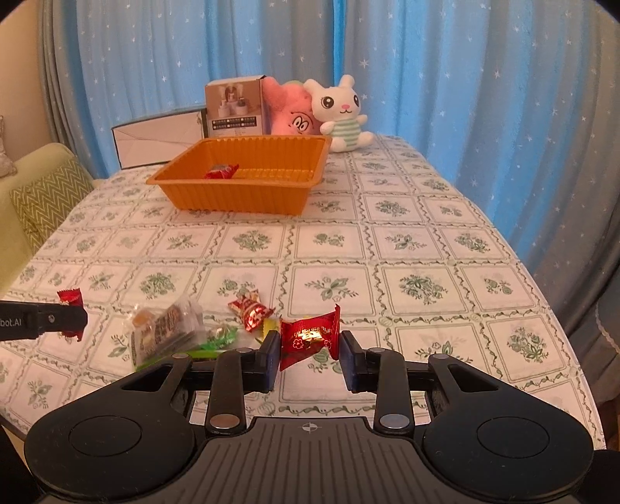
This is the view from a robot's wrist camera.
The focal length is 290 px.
As far as I can tell, the spot at (326, 172) is 21 in from the camera.
The depth of the spot at (550, 289) is 35 in.
In this image, the depth of the spot at (99, 284) is roughly 12 in.
In camera coordinates, the spot at (487, 107) has a depth of 26 in.
The spot at (507, 185) appears at a camera distance of 31 in.
